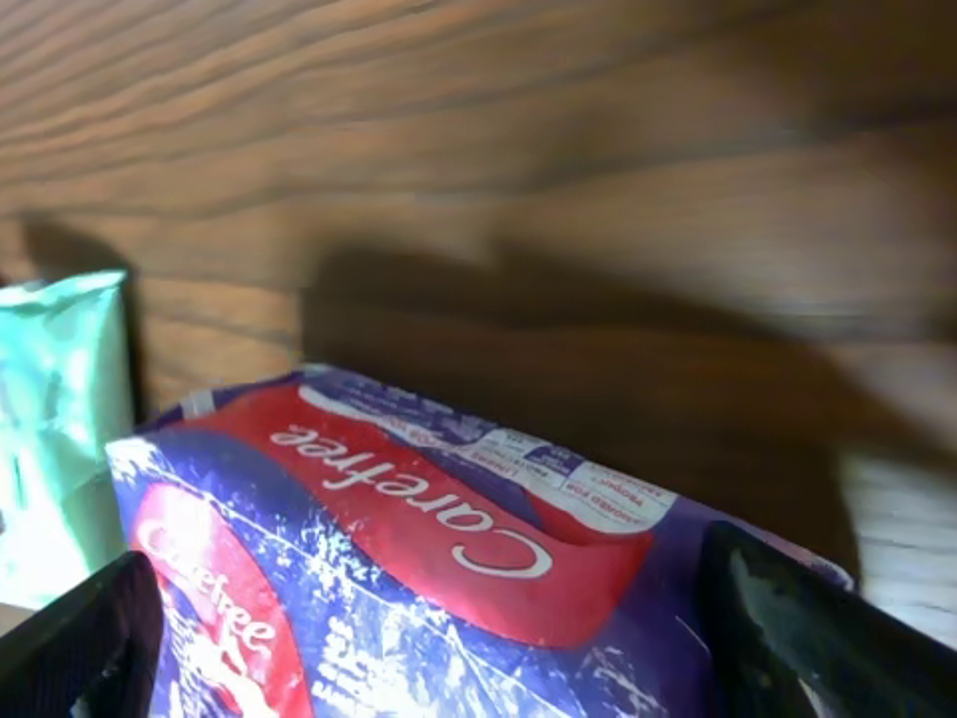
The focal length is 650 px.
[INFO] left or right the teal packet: left
